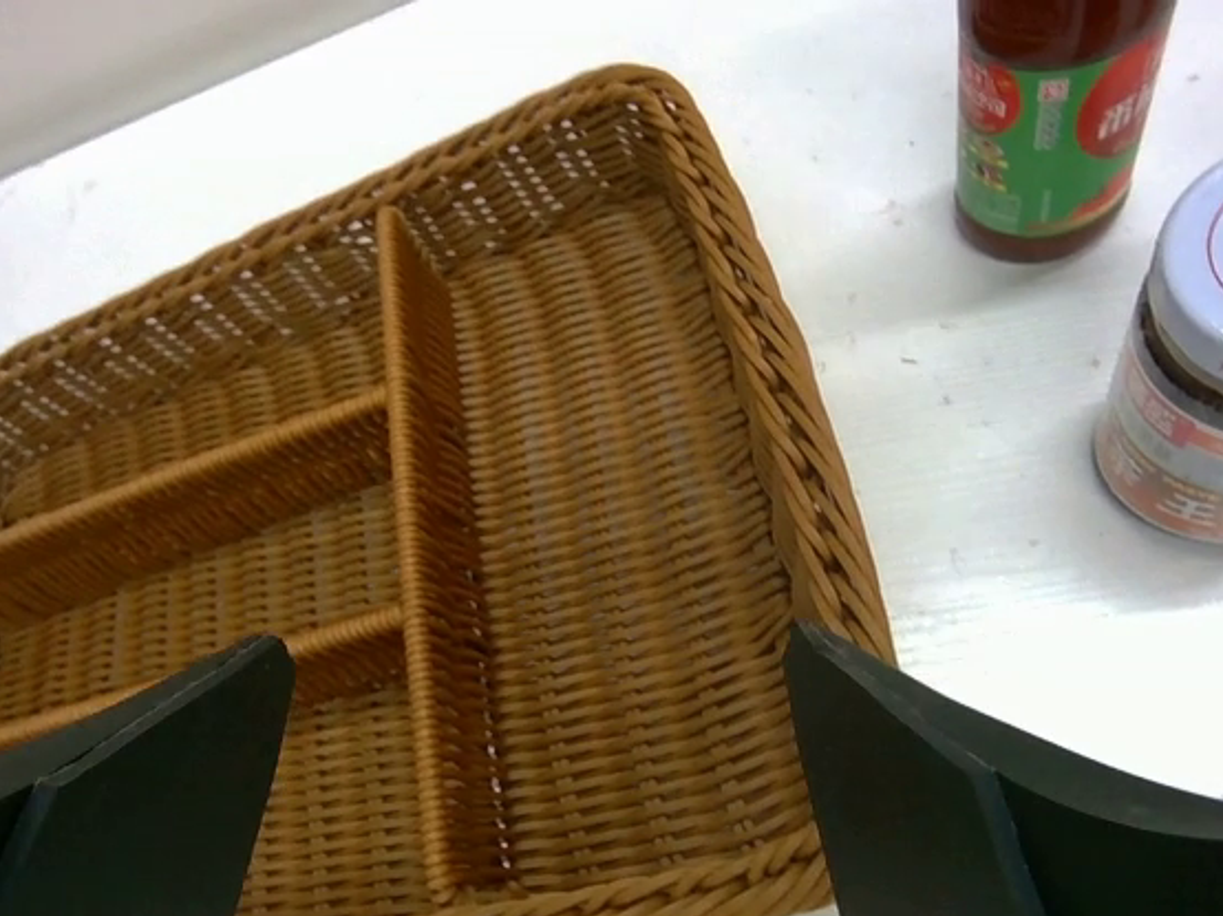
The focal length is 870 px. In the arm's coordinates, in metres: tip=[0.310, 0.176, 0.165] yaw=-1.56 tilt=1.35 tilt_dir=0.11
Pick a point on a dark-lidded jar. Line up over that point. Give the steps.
Dark-lidded jar: pixel (1182, 431)
Where the gripper would land: (726, 783)
Error right in the image ~ 0.128 m
Error up in the image ~ 0.063 m
Image right, in the arm's axes = (cos(yaw), sin(yaw)) = (cos(-1.56), sin(-1.56)) = (0.011, -1.000)
Image up, in the arm's axes = (-sin(yaw), cos(yaw)) = (1.000, 0.011)
Move = error right * image right + error up * image up = 0.128 * (0.011, -1.000) + 0.063 * (1.000, 0.011) = (0.064, -0.127) m
New position = tip + move = (0.310, 0.176) + (0.064, -0.127) = (0.374, 0.049) m
Length of the move = sqrt(0.064**2 + (-0.127)**2) = 0.142 m
Lined up before the move (within 0.02 m)? 0.142 >= 0.02, so no
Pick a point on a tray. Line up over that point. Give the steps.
Tray: pixel (475, 431)
Where the gripper would land: (726, 783)
Error right in the image ~ -0.085 m
Error up in the image ~ 0.142 m
Image right, in the arm's axes = (cos(yaw), sin(yaw)) = (cos(-1.56), sin(-1.56)) = (0.011, -1.000)
Image up, in the arm's axes = (-sin(yaw), cos(yaw)) = (1.000, 0.011)
Move = error right * image right + error up * image up = -0.085 * (0.011, -1.000) + 0.142 * (1.000, 0.011) = (0.141, 0.087) m
New position = tip + move = (0.310, 0.176) + (0.141, 0.087) = (0.451, 0.263) m
Length of the move = sqrt(0.141**2 + 0.087**2) = 0.166 m
Lined up before the move (within 0.02 m)? 0.166 >= 0.02, so no
